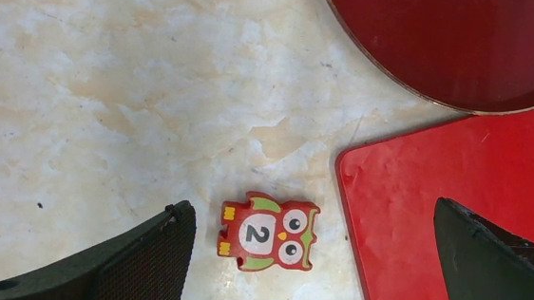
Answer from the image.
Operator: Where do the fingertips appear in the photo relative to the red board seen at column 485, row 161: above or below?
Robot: In the photo, the fingertips are below the red board seen at column 485, row 161.
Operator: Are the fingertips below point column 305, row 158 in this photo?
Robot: Yes.
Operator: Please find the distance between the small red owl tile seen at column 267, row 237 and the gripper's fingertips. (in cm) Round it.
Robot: About 15 centimetres from the small red owl tile seen at column 267, row 237.
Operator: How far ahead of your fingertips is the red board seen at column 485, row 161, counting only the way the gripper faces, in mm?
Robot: Close to 135 millimetres.
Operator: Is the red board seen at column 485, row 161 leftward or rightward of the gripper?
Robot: Right for the red board seen at column 485, row 161.
